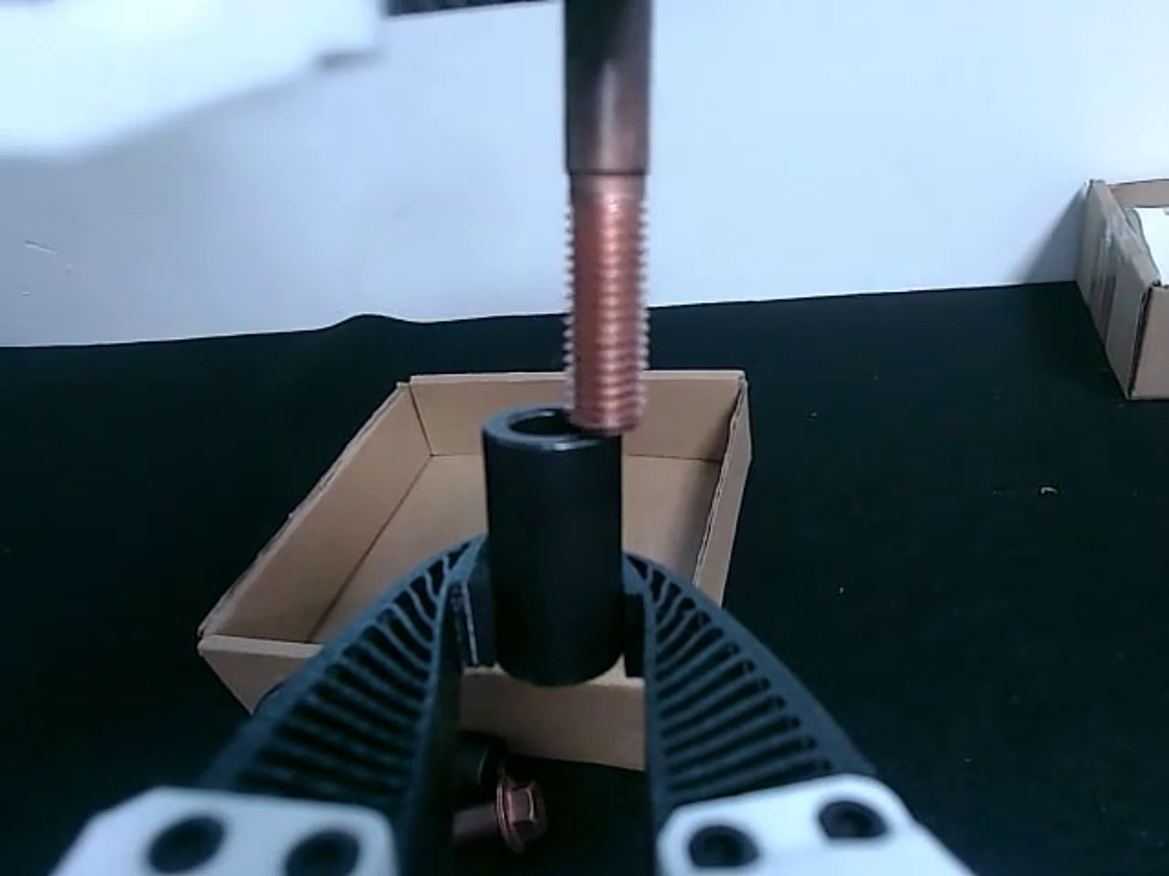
[request] width of the black sleeve?
[reply] 19 millimeters.
[request] Can u tell how long the black sleeve is
A) 24 millimeters
B) 40 millimeters
[reply] B) 40 millimeters
[request] What distance is the black table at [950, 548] from the camera at?
A) 64 millimeters
B) 292 millimeters
C) 622 millimeters
D) 137 millimeters
[reply] B) 292 millimeters
[request] distance from the black table to the copper bolt at [605, 274]?
A) 79 millimeters
B) 114 millimeters
C) 165 millimeters
D) 239 millimeters
[reply] D) 239 millimeters
